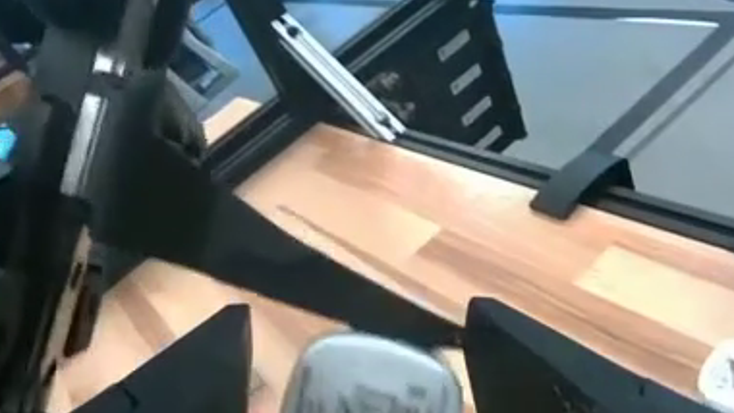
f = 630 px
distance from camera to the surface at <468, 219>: 41.7 cm
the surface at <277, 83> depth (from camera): 58.3 cm
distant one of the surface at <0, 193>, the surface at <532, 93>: the surface at <532, 93>
